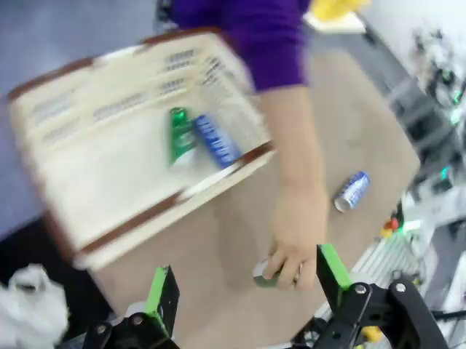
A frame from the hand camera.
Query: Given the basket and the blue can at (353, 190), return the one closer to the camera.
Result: the basket
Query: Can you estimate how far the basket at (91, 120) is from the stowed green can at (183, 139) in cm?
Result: around 18.9 centimetres
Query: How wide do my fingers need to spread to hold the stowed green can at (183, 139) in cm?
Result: around 4.5 centimetres
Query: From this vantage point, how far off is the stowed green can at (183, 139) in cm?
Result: around 50.3 centimetres
